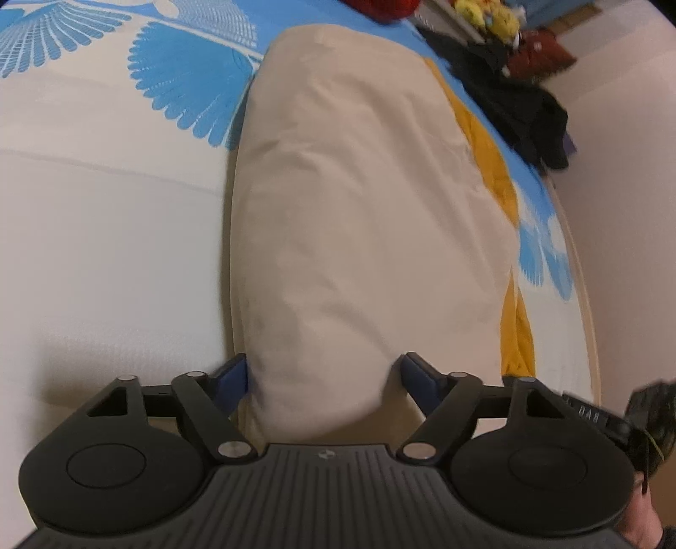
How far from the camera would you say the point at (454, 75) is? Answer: Roughly 767 millimeters
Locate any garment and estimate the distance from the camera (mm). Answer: (363, 219), 153 millimeters
